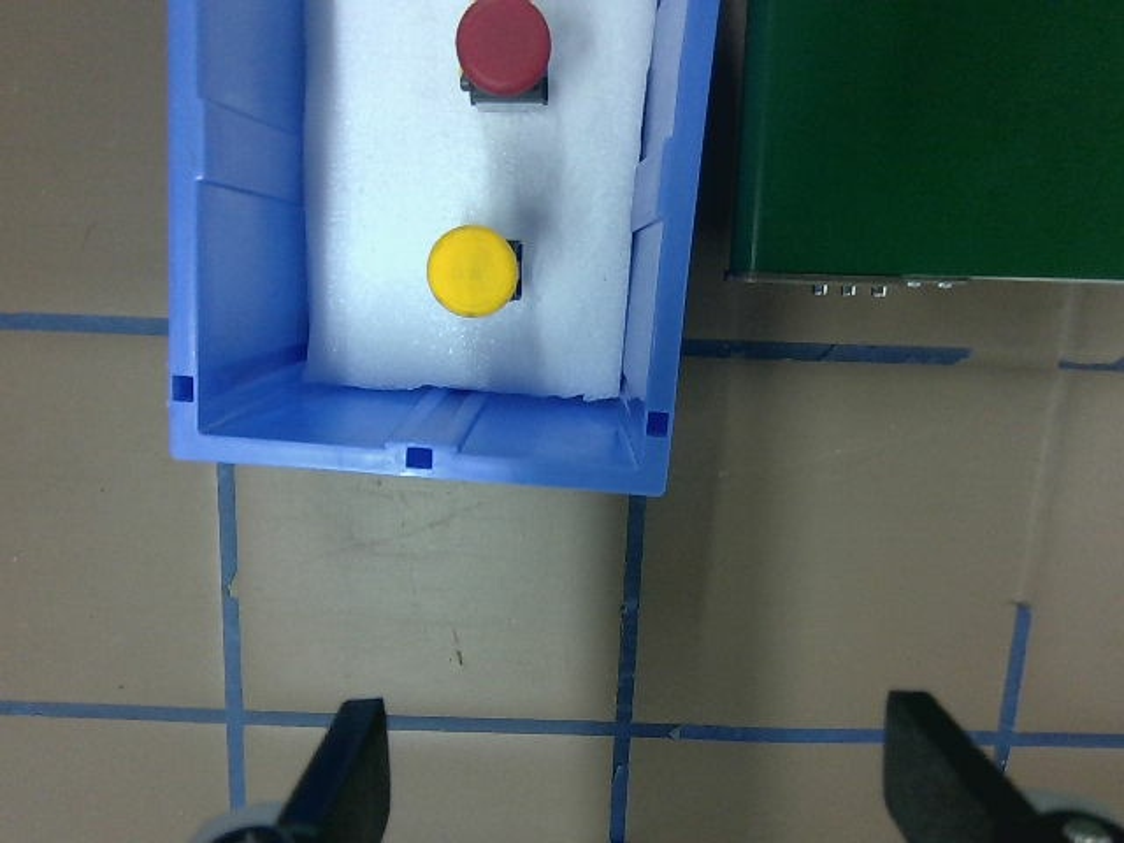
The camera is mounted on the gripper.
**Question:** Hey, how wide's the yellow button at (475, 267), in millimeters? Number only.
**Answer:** 37

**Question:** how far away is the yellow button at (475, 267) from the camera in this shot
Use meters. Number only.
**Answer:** 0.340

